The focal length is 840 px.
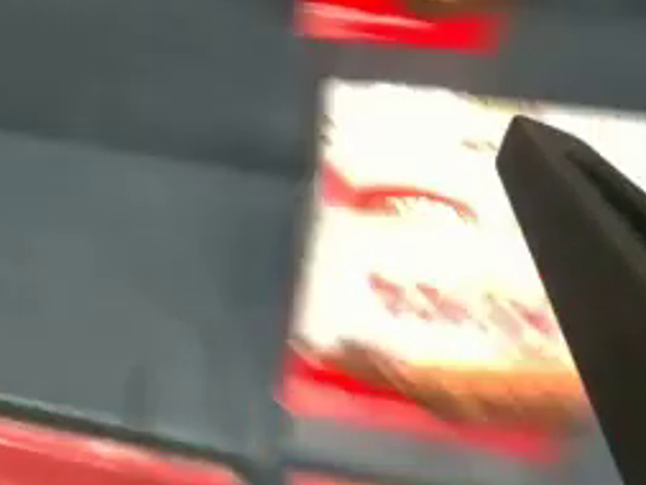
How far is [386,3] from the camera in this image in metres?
0.475

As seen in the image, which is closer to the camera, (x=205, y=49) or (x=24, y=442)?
(x=24, y=442)

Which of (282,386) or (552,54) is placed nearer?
(282,386)

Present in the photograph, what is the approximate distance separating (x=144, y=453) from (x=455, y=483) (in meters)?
0.118

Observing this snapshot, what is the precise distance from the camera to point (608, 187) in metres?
0.114

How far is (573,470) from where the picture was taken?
1.148ft

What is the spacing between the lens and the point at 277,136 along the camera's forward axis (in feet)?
1.385

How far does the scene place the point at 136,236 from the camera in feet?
1.242

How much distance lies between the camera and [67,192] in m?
0.386

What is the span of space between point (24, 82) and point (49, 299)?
13.3cm

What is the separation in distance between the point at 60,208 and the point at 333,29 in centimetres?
18.6

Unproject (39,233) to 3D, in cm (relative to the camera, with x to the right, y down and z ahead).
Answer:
(-13.1, -0.3, 37.2)

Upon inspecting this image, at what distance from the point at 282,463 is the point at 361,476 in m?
0.030

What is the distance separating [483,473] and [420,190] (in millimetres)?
110

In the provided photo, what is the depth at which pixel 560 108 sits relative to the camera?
46.0 cm

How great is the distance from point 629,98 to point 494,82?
6.8 centimetres

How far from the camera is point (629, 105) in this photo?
18.42 inches

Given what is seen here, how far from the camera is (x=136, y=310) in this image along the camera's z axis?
0.359 m

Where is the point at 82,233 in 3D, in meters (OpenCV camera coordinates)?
(-0.110, -0.003, 0.375)

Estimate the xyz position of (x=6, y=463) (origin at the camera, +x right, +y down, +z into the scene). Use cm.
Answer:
(-12.9, 9.2, 33.2)
